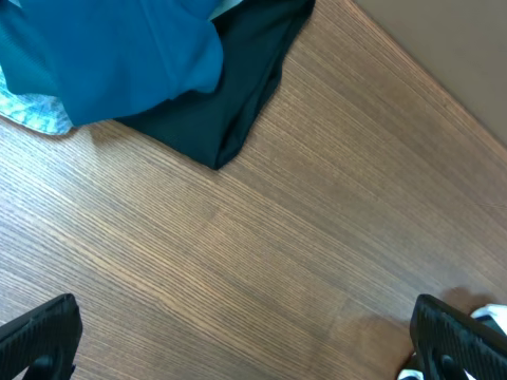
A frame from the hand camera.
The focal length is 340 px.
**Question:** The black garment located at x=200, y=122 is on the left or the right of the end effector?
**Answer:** left

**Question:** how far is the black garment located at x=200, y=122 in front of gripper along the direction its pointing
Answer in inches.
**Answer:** 7.9

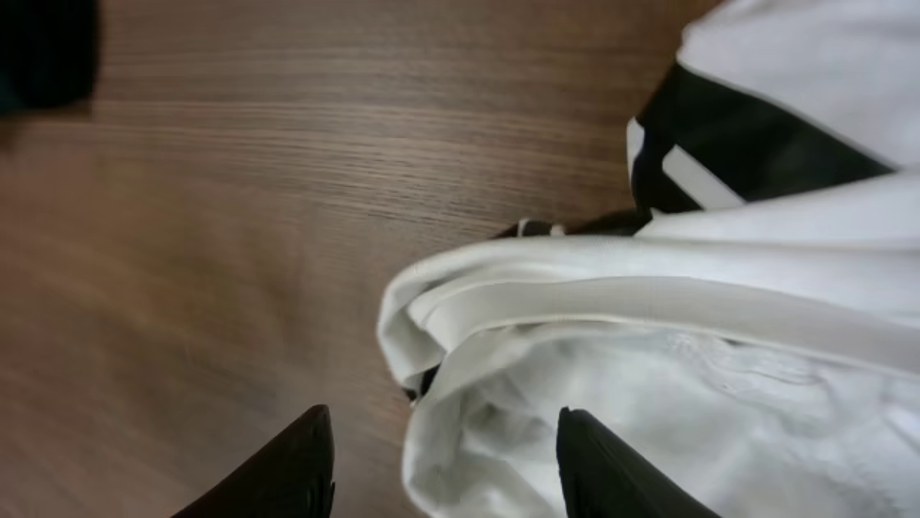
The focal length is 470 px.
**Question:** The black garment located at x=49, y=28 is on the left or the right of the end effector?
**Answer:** left

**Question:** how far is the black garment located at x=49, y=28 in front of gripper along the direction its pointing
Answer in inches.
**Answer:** 8.7

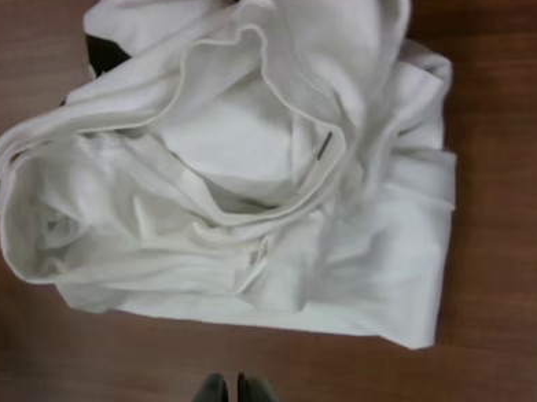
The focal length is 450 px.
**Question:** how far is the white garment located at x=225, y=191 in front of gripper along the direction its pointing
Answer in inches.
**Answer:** 4.9

